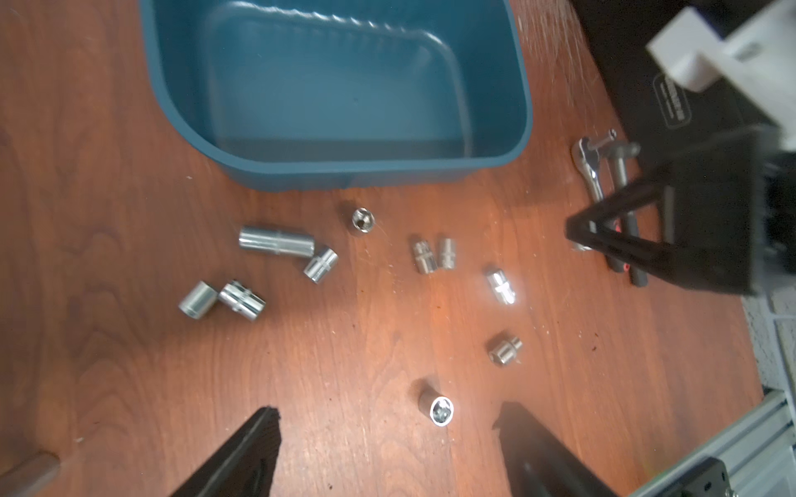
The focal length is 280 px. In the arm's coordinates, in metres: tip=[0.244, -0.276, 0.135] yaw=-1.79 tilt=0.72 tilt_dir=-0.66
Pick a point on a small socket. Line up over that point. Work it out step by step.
Small socket: at (424, 256)
Going straight down, the gripper lands at: (335, 350)
Gap right in the picture: about 0.069 m
Gap up in the picture: about 0.070 m
Picture right, in the arm's axes = (cos(yaw), sin(yaw)) = (cos(-1.79), sin(-1.79)) = (-0.217, -0.976)
Picture up, in the arm's axes = (-sin(yaw), cos(yaw)) = (0.976, -0.217)
Move = gap right * picture right + gap up * picture up = 0.069 * (-0.217, -0.976) + 0.070 * (0.976, -0.217) = (0.053, -0.083) m
Target = tip + move = (0.244, -0.276) + (0.053, -0.083) = (0.297, -0.359) m
Length of the move = sqrt(0.053^2 + (-0.083)^2) = 0.098 m
Already lined up (within 0.02 m)? 0.098 >= 0.02, so no
